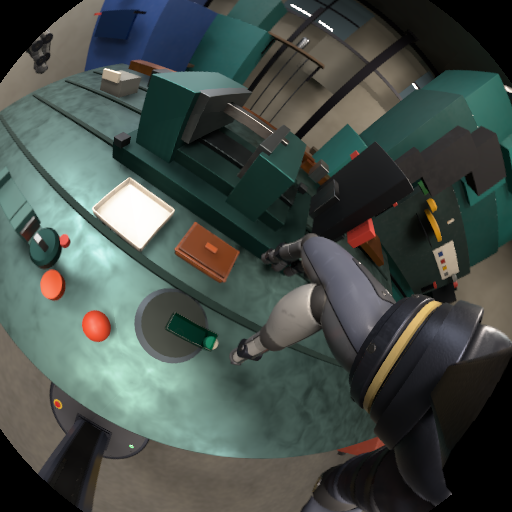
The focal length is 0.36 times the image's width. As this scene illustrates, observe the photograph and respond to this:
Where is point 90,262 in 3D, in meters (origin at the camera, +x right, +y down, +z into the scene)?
(-0.332, 0.013, 0.269)

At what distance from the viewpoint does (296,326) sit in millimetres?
96

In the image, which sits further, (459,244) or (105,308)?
(459,244)

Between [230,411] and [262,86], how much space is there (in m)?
4.207

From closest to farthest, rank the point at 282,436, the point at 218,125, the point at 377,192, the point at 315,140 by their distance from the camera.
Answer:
the point at 377,192 → the point at 282,436 → the point at 218,125 → the point at 315,140

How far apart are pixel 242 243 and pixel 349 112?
12.164 ft

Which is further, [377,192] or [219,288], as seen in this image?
[219,288]

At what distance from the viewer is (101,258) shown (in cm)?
28.6

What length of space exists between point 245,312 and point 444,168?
3.685 feet

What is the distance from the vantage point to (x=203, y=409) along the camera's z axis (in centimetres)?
27.4

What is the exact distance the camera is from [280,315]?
0.103m

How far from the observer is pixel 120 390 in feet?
0.687

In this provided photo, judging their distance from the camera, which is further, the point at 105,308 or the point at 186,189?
the point at 186,189

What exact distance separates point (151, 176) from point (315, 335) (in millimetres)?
637

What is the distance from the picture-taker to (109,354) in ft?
0.752

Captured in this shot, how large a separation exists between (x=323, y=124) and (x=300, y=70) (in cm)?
118.1

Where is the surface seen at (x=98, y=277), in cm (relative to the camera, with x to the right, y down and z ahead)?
(-30.8, 4.2, 27.0)

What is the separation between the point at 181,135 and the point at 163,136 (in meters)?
0.046

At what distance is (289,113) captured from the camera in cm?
283.2

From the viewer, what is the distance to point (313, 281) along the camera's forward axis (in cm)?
10.5

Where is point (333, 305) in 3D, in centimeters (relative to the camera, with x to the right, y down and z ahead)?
(3.6, 2.3, 8.0)

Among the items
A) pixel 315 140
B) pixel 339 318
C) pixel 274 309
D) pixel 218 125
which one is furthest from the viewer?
pixel 315 140

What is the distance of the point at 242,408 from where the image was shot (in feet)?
1.024
